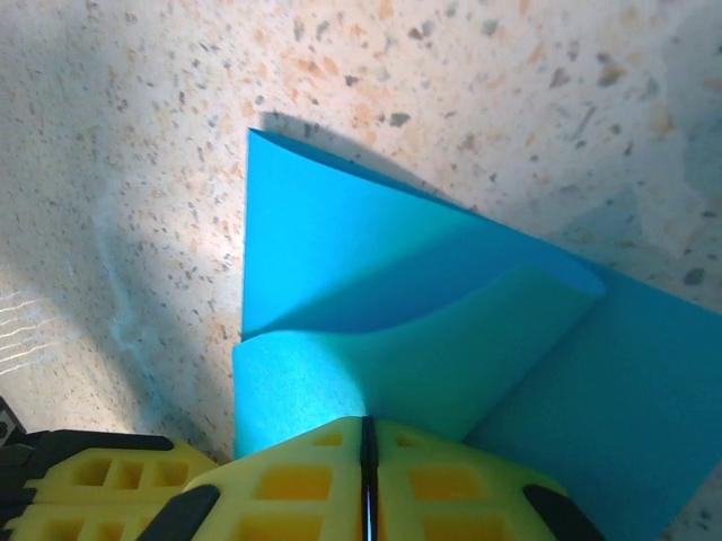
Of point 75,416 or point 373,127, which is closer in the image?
point 373,127

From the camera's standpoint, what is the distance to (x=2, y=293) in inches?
12.43

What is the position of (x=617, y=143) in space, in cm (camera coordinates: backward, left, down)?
(-5.4, -3.1, -1.6)

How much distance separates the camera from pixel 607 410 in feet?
0.201

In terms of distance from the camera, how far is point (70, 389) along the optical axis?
0.877ft

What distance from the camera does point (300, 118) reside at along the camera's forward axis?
0.085m

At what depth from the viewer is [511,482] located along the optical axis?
63mm

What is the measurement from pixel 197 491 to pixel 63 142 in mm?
158

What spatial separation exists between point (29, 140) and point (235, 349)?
0.148m

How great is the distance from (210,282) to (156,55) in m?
0.060

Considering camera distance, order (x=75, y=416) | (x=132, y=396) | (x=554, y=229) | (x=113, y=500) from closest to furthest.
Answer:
1. (x=554, y=229)
2. (x=113, y=500)
3. (x=132, y=396)
4. (x=75, y=416)

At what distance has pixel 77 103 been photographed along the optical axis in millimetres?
147

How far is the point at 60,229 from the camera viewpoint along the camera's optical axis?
195 millimetres

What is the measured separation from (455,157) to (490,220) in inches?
0.44

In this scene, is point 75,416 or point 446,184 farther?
point 75,416

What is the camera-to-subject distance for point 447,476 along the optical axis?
70 millimetres

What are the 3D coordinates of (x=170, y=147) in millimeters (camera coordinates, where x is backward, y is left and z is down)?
(-118, 51, -34)
